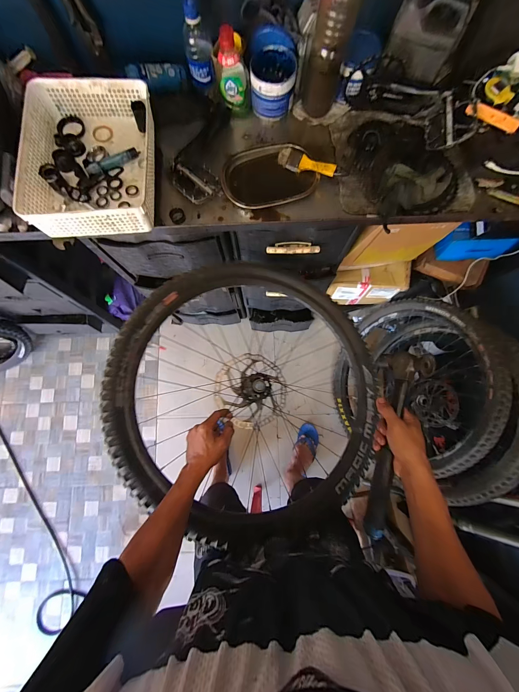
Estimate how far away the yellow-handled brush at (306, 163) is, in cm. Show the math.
Opposite edges: (278, 153), (334, 176)
Physical span parallel to the image plane ≈ 13.7 cm
Span in pixels = sqrt((334 - 278)^2 + (176 - 153)^2) = 61 px
Focal length ≈ 280 px
Depth = focal length * physical span / span in pixels = 280 * 13.7 / 61 = 62.9 cm
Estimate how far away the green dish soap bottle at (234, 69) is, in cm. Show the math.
Opposite edges: (229, 25), (236, 114)
Physical span parallel to the image plane ≈ 20.0 cm
Span in pixels = sqrt((236 - 229)^2 + (114 - 25)^2) = 89 px
Depth = focal length * physical span / span in pixels = 280 * 20.0 / 89 = 62.9 cm
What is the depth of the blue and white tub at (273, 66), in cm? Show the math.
Opposite edges: (274, 25), (274, 120)
Physical span parallel to the image plane ≈ 21.6 cm
Span in pixels = 120 - 25 = 95 px
Depth = focal length * physical span / span in pixels = 280 * 21.6 / 95 = 63.7 cm
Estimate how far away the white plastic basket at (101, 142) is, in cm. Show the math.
Opposite edges: (80, 77), (80, 239)
Physical span parallel to the image plane ≈ 34.8 cm
Span in pixels = 239 - 77 = 162 px
Depth = focal length * physical span / span in pixels = 280 * 34.8 / 162 = 60.1 cm
